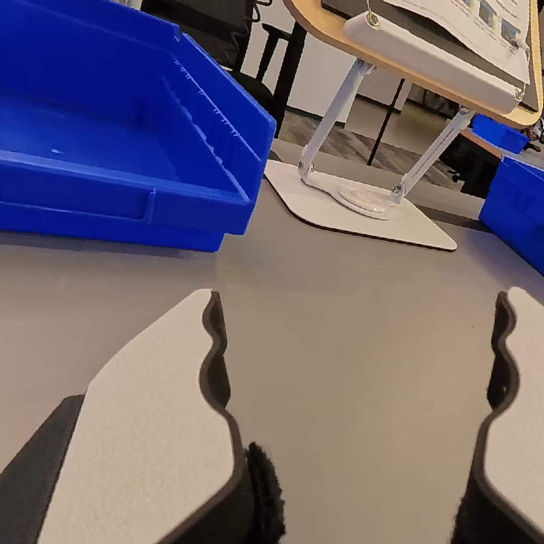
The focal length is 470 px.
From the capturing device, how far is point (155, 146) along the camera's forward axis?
513 mm

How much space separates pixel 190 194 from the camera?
31.1cm

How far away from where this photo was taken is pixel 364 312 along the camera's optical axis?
0.35m

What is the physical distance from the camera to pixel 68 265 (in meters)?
0.30

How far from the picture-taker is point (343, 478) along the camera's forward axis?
0.21 metres

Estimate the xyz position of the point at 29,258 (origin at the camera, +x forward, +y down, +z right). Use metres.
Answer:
(0.294, -0.003, -0.129)

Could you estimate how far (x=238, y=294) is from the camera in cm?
32.3

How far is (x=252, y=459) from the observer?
0.20m

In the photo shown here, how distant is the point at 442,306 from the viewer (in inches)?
15.78

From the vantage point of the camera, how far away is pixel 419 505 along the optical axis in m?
0.20
